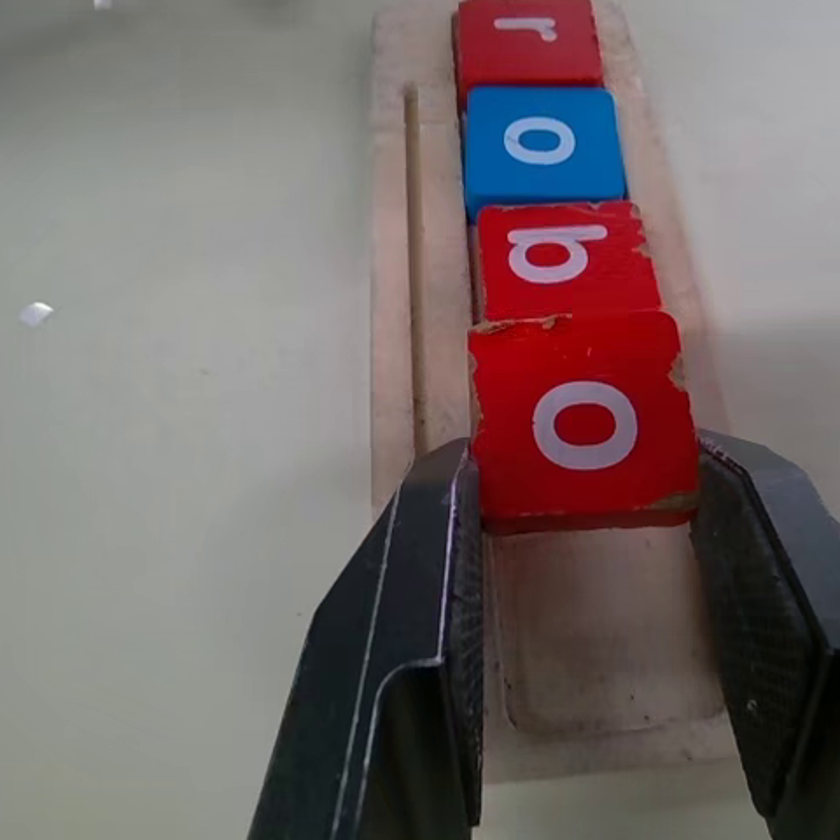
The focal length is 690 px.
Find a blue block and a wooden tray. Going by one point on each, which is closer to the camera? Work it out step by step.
Blue block: at (541, 144), depth ≈ 13.8 cm
Wooden tray: at (599, 664), depth ≈ 9.7 cm
Depths: 9.7 < 13.8
Answer: wooden tray
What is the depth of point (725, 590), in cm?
8.0
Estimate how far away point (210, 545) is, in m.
0.110
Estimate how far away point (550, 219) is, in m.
0.129
